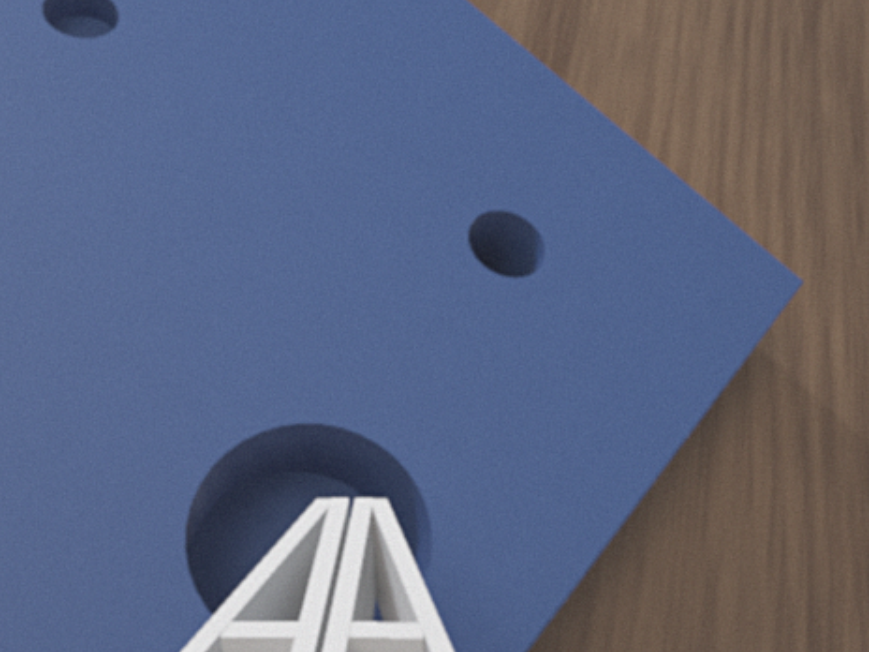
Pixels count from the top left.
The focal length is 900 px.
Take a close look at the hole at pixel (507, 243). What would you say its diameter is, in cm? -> ~1.5 cm
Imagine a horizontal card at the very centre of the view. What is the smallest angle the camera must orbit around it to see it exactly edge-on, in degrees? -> ~56 degrees
